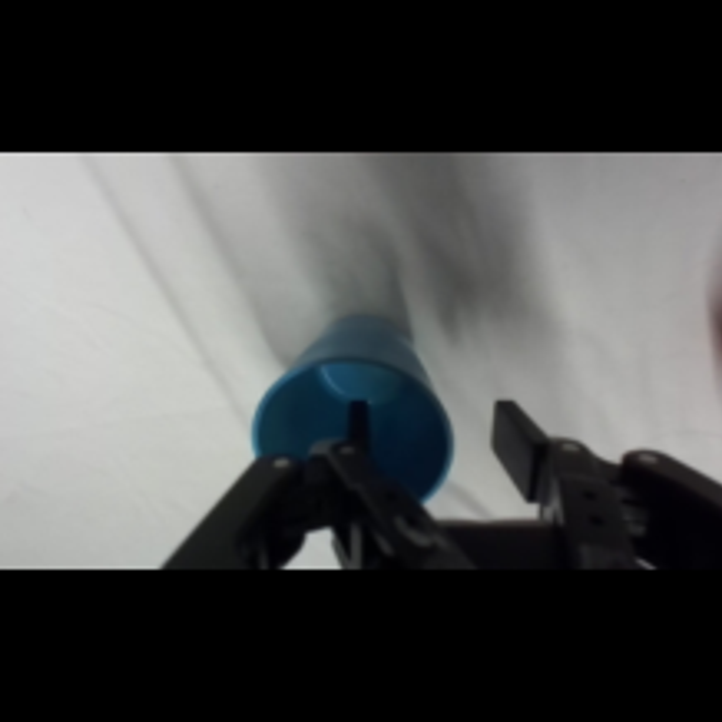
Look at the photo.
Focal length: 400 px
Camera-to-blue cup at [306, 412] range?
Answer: 18.9 cm
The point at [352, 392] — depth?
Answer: 21.0 cm
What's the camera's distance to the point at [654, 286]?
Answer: 19.8 cm
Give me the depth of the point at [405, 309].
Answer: 21.4 cm
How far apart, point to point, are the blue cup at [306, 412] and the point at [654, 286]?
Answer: 18.2 cm
